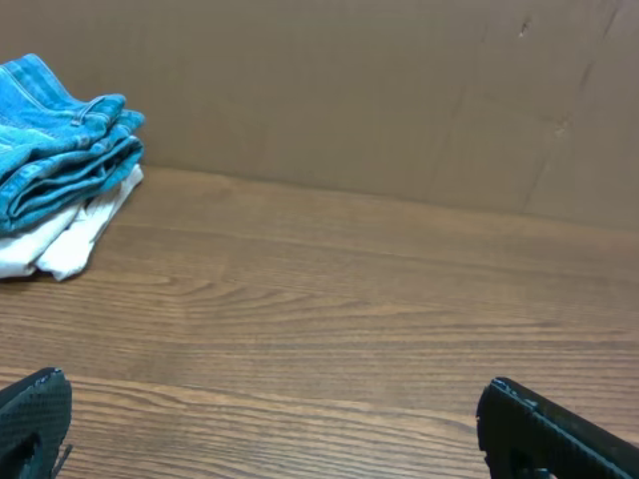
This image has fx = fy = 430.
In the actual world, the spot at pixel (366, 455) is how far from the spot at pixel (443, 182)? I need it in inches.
That's roughly 17.7 inches.

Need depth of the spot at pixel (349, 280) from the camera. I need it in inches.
17.4 inches, roughly.

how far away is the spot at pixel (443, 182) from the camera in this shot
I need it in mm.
I'd estimate 640 millimeters.

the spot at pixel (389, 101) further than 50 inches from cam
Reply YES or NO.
NO

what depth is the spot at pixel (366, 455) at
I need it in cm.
Approximately 27.5 centimeters.

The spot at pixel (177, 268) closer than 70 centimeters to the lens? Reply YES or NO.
YES

